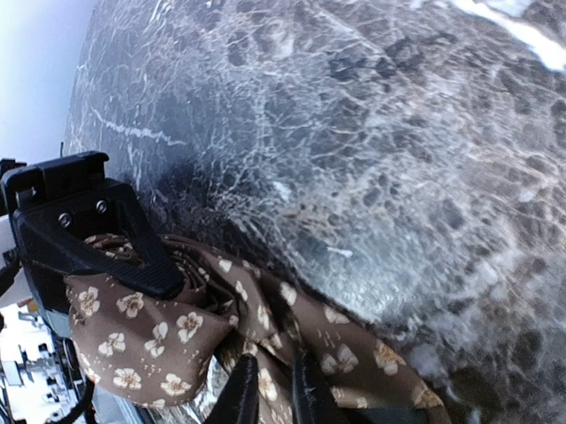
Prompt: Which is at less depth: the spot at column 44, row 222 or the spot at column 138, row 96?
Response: The spot at column 44, row 222.

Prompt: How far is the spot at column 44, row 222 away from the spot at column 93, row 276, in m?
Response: Roughly 0.041 meters.

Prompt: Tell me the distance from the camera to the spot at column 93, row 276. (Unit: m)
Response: Roughly 0.101 meters.

